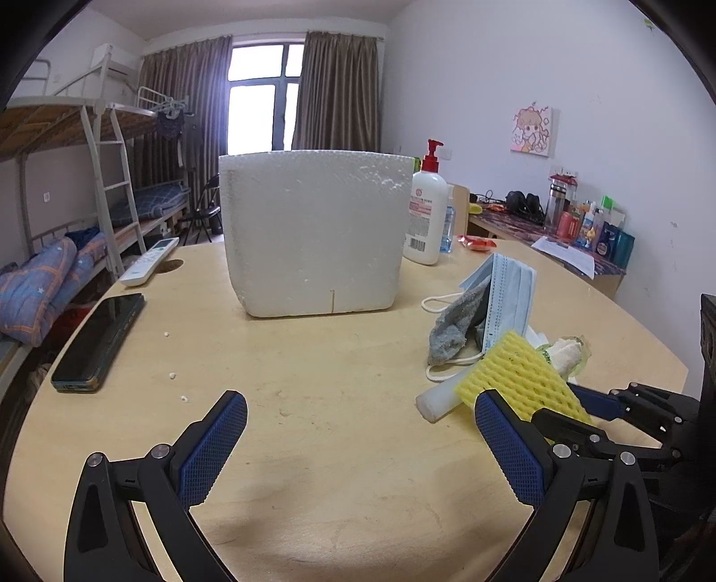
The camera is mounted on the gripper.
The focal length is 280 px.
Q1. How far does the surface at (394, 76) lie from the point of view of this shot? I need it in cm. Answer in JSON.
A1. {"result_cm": 240.4}

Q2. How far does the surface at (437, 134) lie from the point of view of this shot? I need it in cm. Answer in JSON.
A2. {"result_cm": 192.2}

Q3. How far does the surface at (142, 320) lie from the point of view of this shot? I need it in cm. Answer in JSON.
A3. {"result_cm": 24.4}

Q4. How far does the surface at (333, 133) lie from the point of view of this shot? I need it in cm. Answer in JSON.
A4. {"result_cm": 297.4}

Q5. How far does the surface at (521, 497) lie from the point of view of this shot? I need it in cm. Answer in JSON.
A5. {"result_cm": 6.0}

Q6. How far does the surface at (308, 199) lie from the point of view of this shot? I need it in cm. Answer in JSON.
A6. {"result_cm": 21.5}

